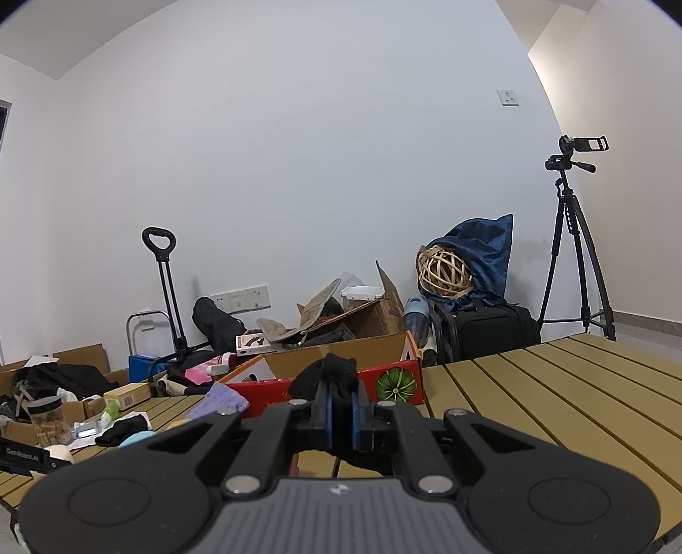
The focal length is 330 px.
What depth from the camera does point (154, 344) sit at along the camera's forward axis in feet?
4.349

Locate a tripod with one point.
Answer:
(573,249)

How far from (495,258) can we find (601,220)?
154.0 centimetres

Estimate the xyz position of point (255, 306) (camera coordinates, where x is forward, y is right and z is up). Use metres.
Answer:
(1.290, -0.345, -0.117)

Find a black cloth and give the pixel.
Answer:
(333, 377)

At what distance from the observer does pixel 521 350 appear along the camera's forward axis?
0.588 m

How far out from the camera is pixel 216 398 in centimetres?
44.9

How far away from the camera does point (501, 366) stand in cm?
52.6

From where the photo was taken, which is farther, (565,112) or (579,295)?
(565,112)

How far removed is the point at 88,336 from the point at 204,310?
86.5cm

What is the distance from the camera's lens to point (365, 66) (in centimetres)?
127.1

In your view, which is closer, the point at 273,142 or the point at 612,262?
the point at 273,142

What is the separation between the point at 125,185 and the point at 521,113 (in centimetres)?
192.1

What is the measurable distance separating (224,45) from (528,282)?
1868 mm

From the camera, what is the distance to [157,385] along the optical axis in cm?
78.2

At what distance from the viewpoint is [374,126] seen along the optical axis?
125.8cm

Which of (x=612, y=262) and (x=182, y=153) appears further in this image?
(x=612, y=262)

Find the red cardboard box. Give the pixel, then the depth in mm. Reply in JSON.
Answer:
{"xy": [383, 381], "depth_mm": 449}

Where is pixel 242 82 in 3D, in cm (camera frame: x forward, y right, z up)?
(132.7, -46.5, 94.9)

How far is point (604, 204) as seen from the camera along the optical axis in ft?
5.387
